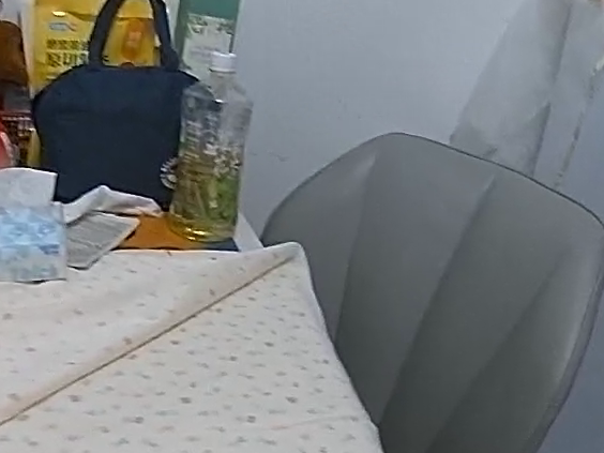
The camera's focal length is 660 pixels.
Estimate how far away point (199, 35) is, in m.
1.050
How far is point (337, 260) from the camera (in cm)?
88.9
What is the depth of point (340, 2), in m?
1.134
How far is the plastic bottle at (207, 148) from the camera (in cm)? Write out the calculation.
Actual span ~ 7.9 cm
Endpoints: (180, 145), (244, 153)
Apparent span = sqrt((244 - 180)**2 + (153 - 145)**2) = 64 px
Distance from the camera = focal length * actual span / apparent span = 660 * 7.9 / 64 = 81.5 cm
